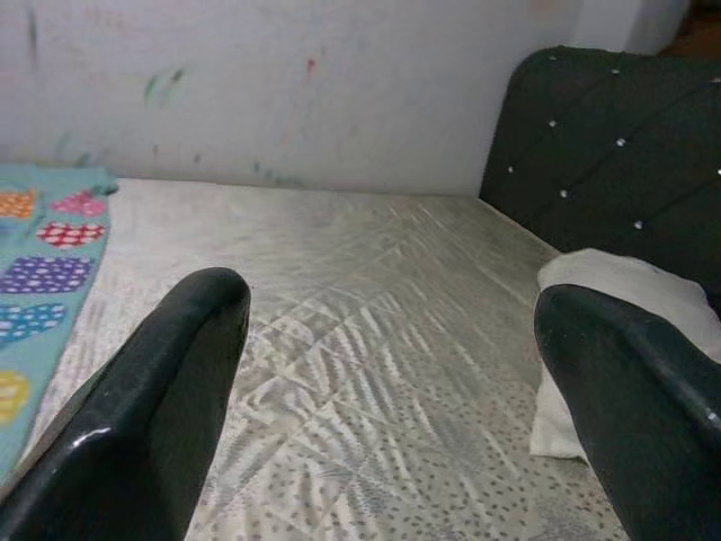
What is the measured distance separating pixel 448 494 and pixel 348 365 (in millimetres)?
248

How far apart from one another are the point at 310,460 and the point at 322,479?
0.030m

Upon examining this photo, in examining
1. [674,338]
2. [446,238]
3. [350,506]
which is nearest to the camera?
[674,338]

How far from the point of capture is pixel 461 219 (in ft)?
4.713

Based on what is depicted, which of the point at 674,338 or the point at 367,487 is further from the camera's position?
the point at 367,487

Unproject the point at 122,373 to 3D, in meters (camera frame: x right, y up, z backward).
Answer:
(-0.034, -0.015, -0.064)

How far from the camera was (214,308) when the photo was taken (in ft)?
0.268

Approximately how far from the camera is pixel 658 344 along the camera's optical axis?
0.071m

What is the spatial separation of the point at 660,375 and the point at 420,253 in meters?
1.099

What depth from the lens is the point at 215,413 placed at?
0.085 metres

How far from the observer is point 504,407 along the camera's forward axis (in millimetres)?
689

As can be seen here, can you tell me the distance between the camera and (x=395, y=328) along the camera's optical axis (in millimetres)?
832

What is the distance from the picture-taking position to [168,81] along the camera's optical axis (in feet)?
4.111

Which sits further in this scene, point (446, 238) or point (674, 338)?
point (446, 238)

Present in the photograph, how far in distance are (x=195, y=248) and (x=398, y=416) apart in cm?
59.6

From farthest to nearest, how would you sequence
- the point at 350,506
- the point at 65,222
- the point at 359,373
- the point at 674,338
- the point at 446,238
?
the point at 446,238
the point at 65,222
the point at 359,373
the point at 350,506
the point at 674,338

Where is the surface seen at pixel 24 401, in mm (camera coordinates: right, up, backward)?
(-415, -161, -554)

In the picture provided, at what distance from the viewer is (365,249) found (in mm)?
1125

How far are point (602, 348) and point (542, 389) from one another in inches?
25.65

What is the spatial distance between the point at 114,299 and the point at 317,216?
23.93 inches

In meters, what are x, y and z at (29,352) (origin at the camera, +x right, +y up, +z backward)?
(-0.465, -0.115, -0.631)

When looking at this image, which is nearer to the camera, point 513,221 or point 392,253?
point 392,253

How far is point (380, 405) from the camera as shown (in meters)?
0.649
